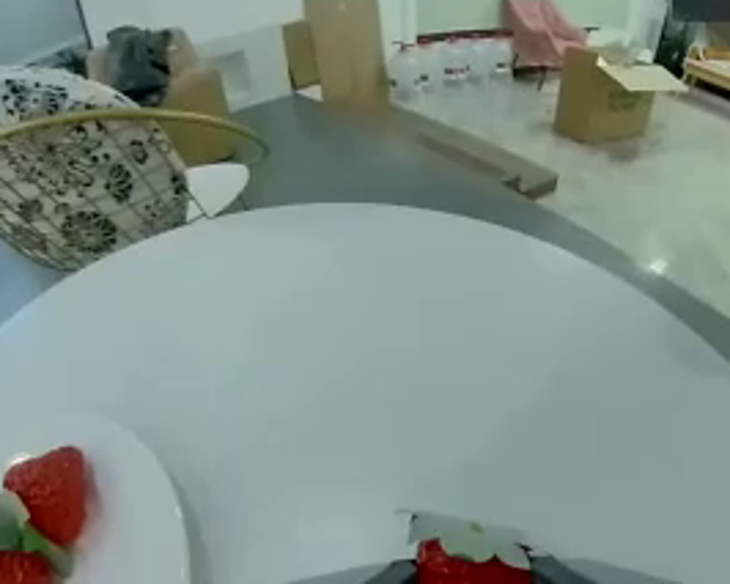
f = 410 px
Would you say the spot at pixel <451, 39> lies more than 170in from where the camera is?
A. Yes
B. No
B
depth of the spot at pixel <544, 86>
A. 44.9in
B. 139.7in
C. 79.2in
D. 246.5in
B
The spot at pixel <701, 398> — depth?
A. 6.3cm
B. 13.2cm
B
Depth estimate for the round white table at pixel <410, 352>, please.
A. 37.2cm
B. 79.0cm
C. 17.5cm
C
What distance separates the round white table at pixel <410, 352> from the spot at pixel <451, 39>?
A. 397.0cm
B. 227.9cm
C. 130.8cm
A
